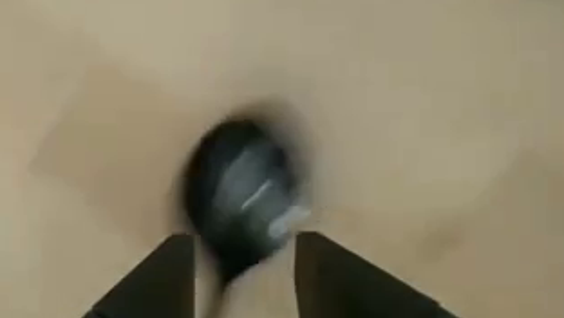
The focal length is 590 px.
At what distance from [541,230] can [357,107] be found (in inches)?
2.94

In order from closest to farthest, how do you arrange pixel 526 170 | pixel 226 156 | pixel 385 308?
1. pixel 385 308
2. pixel 226 156
3. pixel 526 170

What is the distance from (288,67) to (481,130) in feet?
0.223

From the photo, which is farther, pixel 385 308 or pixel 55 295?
pixel 55 295

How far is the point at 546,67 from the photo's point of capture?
207 millimetres

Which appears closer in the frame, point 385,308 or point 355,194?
point 385,308

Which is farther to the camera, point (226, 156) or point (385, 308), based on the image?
point (226, 156)

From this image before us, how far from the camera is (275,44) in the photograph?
200 millimetres

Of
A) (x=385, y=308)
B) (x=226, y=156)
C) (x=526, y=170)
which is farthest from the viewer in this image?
(x=526, y=170)

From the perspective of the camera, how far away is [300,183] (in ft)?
0.660

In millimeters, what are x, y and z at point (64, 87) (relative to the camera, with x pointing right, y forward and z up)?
(-76, 197, 25)

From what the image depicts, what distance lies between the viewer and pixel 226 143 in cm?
18.6

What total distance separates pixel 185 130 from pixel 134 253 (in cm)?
4.7

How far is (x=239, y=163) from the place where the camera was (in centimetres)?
18.6

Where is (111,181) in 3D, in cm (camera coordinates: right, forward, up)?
(-6.0, 20.0, -0.8)

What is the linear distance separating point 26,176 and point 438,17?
152 mm

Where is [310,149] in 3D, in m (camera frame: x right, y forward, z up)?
(0.009, 0.203, 0.003)

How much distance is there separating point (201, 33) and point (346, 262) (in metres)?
0.128

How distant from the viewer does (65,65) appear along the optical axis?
19.6 cm

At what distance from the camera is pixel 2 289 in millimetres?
201

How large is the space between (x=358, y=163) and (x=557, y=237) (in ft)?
0.234

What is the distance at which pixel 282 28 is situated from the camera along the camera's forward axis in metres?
0.200

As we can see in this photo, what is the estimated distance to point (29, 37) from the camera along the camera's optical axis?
19.4 cm
